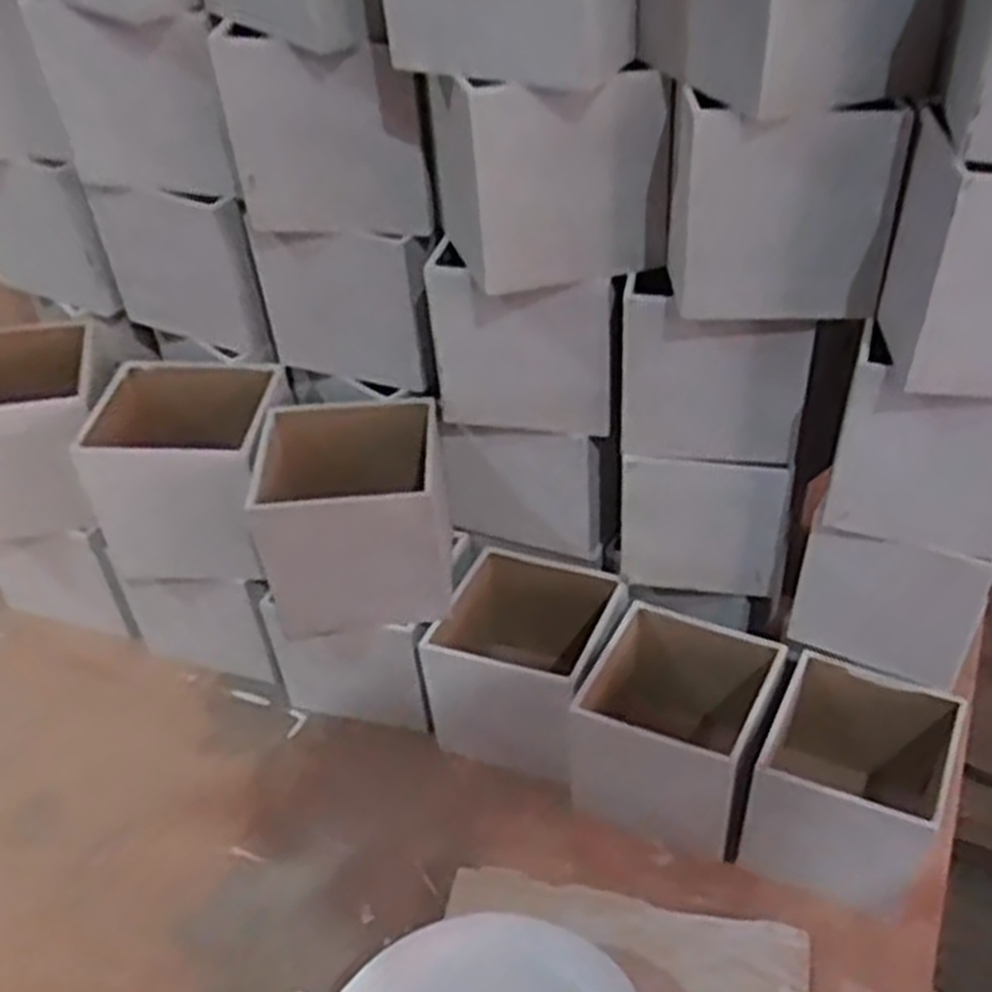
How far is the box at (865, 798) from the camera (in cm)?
65.3
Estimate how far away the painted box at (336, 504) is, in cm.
68.6
